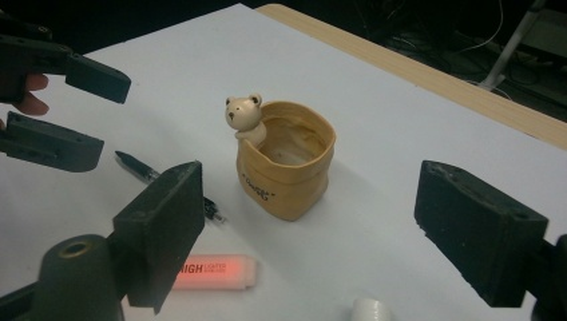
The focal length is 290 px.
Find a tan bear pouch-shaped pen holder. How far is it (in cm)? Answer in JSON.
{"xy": [282, 167], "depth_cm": 20.4}
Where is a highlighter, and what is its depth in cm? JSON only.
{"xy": [211, 272], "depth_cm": 21.5}
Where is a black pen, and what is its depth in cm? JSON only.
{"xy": [137, 167], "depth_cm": 28.9}
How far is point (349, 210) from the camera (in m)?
0.268
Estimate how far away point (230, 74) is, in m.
0.419
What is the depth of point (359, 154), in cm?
31.5
